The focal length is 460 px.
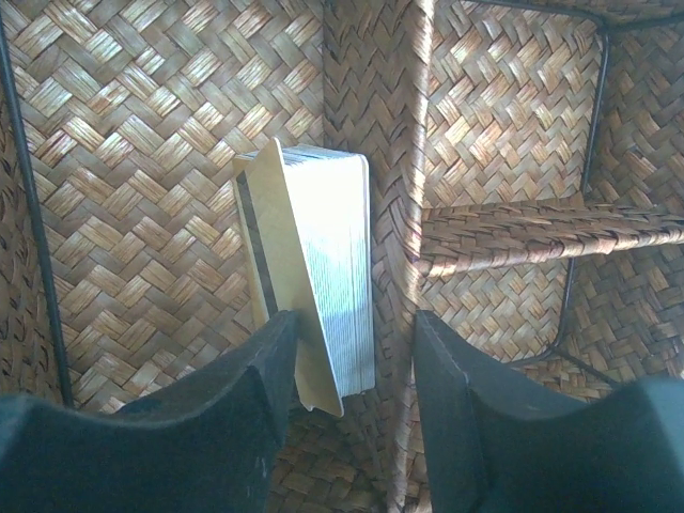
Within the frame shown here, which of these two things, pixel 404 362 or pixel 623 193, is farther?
pixel 623 193

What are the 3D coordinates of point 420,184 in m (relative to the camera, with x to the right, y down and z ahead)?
(0.022, -0.020, 0.127)

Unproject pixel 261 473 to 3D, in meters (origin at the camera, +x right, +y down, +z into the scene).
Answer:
(-0.017, 0.046, 0.098)

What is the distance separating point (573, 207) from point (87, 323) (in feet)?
0.731

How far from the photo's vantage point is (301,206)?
0.461 feet

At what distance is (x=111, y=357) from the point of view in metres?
0.187

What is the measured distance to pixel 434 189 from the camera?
21.6 centimetres

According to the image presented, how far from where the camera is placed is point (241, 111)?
17.8 cm

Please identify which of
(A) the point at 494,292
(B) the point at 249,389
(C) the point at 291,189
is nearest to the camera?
(B) the point at 249,389

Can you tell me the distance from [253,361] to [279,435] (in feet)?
0.106

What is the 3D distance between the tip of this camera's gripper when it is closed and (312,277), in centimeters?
1.5

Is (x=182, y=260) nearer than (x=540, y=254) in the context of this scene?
No

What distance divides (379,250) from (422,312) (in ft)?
0.078

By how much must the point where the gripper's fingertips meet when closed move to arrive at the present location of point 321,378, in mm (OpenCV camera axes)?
(-5, 21, 4)

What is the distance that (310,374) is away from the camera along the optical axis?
156 mm

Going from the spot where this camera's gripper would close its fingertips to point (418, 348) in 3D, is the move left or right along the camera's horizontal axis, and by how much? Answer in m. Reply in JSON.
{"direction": "right", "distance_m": 0.024}

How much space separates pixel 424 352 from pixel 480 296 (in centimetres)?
12.6

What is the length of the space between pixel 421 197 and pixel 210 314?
11.0 centimetres

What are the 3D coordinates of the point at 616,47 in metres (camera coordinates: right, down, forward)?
(0.138, -0.105, 0.227)

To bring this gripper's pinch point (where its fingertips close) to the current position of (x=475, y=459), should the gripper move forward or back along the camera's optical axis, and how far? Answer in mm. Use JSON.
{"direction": "back", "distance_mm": 75}

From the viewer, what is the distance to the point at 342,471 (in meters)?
0.181

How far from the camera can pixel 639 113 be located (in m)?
0.217

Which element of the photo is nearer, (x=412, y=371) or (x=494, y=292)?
(x=412, y=371)

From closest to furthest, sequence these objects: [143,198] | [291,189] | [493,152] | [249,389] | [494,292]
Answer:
[249,389]
[291,189]
[143,198]
[493,152]
[494,292]

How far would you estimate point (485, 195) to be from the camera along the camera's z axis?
0.228 m

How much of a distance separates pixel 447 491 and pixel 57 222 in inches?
6.05

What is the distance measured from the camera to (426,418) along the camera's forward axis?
0.125 metres
